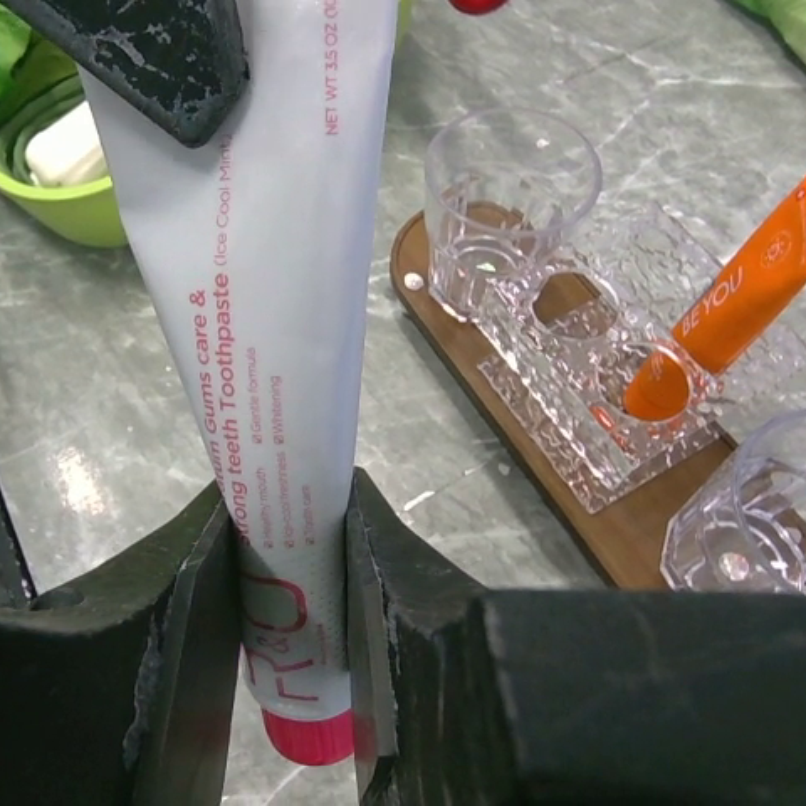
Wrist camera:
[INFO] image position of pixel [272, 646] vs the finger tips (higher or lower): lower
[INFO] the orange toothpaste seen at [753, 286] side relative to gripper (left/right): right
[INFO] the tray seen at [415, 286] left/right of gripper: right
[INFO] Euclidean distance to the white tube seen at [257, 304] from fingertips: 6 cm
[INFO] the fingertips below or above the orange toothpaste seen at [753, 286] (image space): below
